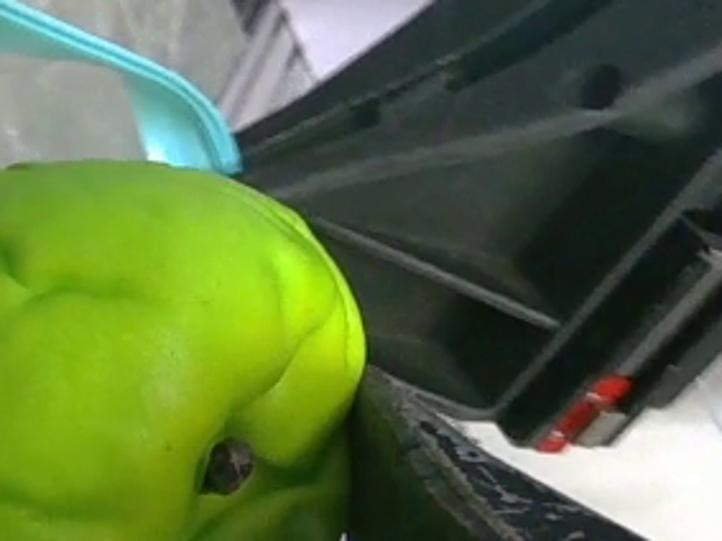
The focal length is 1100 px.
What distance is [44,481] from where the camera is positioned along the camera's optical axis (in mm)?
102

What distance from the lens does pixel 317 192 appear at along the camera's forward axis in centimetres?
17.1

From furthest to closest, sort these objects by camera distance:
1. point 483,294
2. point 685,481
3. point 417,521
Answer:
point 685,481, point 483,294, point 417,521

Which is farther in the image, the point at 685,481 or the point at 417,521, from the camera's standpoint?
the point at 685,481

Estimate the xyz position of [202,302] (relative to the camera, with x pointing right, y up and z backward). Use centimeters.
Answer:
(-1.6, -0.3, -11.2)

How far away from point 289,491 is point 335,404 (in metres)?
0.011

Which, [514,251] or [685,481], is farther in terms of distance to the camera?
[685,481]

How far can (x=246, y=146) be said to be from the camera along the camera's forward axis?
0.176 m

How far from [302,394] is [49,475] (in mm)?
30

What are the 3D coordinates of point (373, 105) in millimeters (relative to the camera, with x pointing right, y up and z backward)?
(1, 27, -181)

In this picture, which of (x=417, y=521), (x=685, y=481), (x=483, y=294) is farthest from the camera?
(x=685, y=481)

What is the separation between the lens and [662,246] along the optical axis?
191 millimetres

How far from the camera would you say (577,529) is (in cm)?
9.4

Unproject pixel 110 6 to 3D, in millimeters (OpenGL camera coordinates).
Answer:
(-137, 145, -589)

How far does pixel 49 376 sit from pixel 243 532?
0.028 meters

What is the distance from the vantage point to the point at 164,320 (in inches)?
4.30

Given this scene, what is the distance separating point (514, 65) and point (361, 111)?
0.080 ft

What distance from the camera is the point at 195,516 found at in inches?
4.44

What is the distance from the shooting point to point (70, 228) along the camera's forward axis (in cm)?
11.3

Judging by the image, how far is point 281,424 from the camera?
11.8 cm

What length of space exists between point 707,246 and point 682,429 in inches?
40.77
